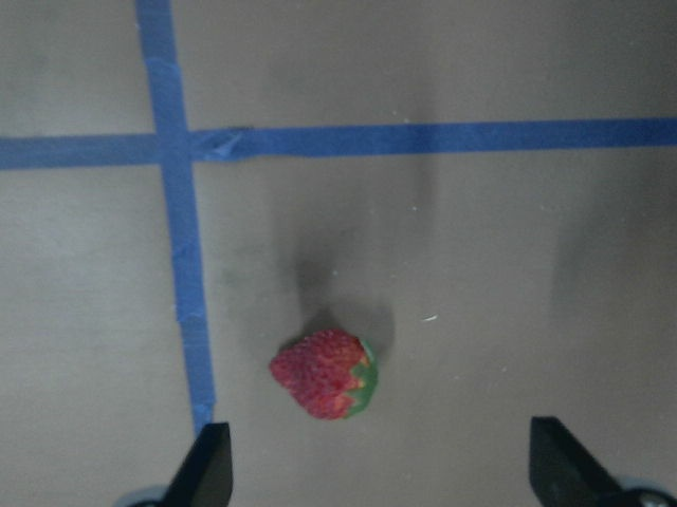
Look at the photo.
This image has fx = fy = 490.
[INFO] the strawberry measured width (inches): 1.3
